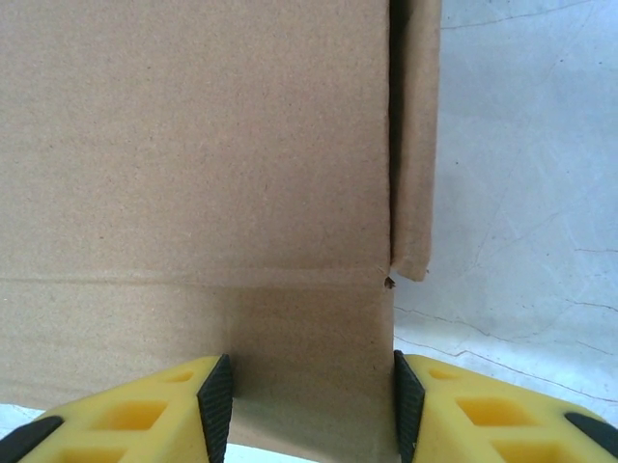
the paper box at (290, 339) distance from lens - 0.096m
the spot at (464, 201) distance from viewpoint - 0.119m
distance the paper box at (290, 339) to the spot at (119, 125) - 0.080m
